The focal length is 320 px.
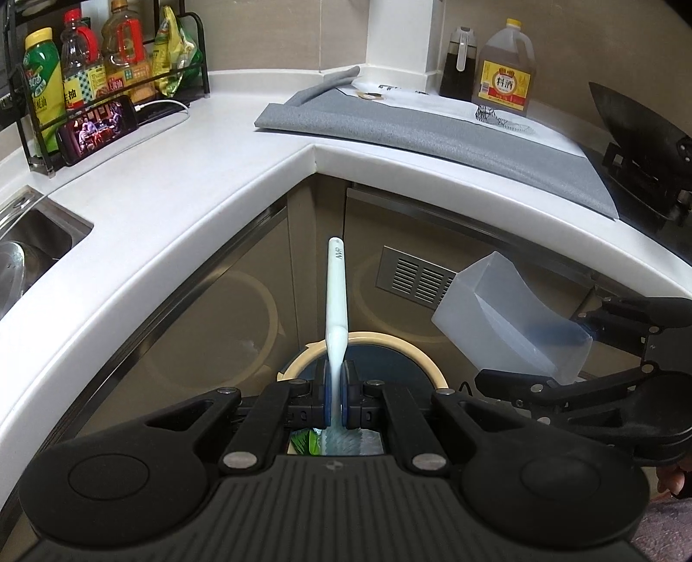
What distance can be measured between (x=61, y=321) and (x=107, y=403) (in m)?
0.08

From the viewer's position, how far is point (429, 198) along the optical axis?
33.0 centimetres

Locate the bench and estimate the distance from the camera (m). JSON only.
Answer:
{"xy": [181, 207], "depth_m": 0.257}

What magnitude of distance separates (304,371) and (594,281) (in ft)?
1.47

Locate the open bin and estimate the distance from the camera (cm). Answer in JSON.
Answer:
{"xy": [426, 362], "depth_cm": 49.1}

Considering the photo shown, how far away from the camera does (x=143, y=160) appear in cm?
34.4

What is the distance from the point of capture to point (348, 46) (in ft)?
1.72

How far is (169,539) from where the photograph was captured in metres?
0.03

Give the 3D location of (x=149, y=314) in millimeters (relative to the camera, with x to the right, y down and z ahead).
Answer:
(-143, 19, 216)

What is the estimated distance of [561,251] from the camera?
286 mm

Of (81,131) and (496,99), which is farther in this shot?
(496,99)

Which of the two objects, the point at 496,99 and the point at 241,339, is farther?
the point at 496,99

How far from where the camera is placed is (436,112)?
1.571ft

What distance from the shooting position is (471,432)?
6.8cm

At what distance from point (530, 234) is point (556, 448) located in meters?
0.30

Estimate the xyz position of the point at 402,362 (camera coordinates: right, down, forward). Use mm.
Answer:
(108, 123, 526)

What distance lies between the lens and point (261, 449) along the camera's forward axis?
63 millimetres

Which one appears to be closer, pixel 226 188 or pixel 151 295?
pixel 151 295
